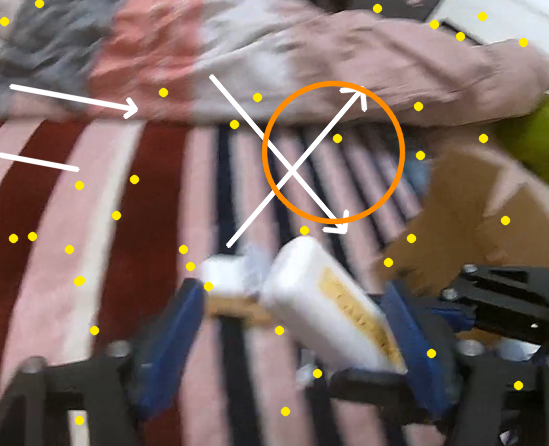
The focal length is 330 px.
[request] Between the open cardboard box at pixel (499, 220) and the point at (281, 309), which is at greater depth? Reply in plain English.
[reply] The open cardboard box at pixel (499, 220).
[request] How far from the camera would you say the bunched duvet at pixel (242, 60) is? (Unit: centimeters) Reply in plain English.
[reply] Somewhere near 45.3 cm.
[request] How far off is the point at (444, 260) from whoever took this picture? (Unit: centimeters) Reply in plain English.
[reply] Its depth is about 27.8 cm.
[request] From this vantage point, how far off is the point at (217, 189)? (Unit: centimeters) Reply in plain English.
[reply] Somewhere near 39.9 cm.
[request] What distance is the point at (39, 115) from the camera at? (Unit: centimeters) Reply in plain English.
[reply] It's roughly 35.3 cm from the lens.
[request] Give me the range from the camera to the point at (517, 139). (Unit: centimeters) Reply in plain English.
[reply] Approximately 65.1 cm.
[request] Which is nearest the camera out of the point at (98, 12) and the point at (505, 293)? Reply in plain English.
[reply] the point at (505, 293)
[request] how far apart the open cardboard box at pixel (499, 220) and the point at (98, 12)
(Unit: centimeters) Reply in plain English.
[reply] approx 64.1 cm
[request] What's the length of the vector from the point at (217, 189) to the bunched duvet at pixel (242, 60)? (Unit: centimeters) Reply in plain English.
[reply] It comes to 21.2 cm.
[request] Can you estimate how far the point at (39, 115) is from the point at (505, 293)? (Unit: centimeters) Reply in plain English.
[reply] I get 53.8 cm.
